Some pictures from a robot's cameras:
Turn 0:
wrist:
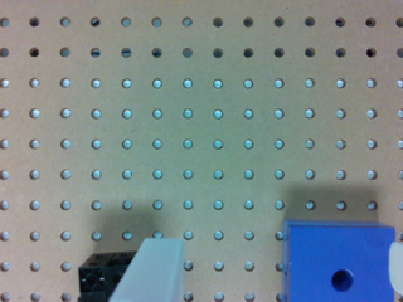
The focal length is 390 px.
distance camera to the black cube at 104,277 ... 28.6cm.
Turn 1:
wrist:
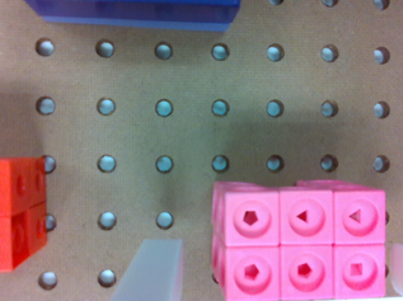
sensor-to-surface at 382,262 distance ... 14.4cm.
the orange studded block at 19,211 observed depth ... 14.0cm.
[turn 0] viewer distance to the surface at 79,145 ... 32.4cm.
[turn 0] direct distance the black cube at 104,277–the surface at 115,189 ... 7.2cm.
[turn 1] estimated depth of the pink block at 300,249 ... 14.1cm.
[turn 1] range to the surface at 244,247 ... 13.9cm.
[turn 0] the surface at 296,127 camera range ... 32.3cm.
